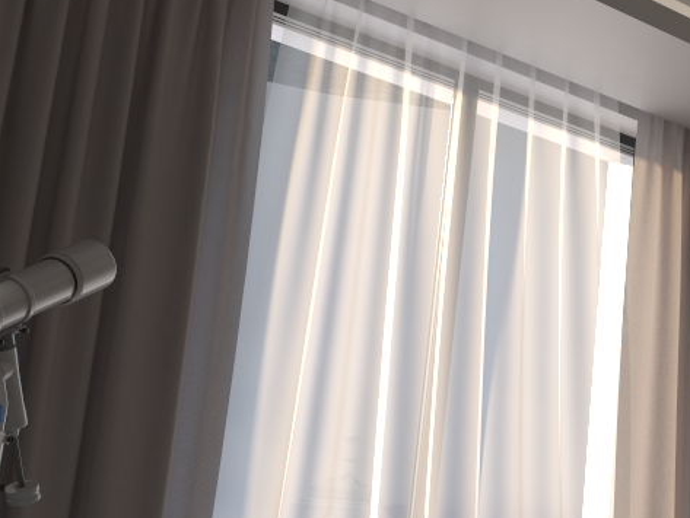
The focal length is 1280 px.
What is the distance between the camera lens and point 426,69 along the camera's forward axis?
14.2ft

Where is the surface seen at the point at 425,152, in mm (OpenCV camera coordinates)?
(258, -344, 4208)

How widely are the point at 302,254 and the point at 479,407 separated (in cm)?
75

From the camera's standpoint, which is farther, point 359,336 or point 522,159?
point 522,159

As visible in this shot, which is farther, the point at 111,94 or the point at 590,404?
the point at 590,404

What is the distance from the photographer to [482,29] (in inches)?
168

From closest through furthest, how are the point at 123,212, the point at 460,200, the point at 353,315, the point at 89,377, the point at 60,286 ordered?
the point at 60,286 → the point at 89,377 → the point at 123,212 → the point at 353,315 → the point at 460,200

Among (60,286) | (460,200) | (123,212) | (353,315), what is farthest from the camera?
(460,200)

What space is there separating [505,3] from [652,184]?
1.01 m

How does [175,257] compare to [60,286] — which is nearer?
[60,286]

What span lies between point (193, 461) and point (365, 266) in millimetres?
840

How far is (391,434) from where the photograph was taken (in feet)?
13.3

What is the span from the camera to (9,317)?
280 cm

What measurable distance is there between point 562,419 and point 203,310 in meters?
1.37

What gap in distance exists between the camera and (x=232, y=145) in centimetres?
384

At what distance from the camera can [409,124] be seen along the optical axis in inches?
169

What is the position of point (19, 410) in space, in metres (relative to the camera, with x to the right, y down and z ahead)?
(-0.65, 0.32, 2.87)

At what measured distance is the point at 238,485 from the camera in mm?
3747

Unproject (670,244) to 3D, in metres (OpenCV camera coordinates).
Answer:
(1.19, -0.06, 4.65)

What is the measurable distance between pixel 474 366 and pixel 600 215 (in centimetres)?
85

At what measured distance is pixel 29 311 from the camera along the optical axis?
2.86m

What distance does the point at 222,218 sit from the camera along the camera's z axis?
149 inches

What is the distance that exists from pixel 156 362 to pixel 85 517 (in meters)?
0.44
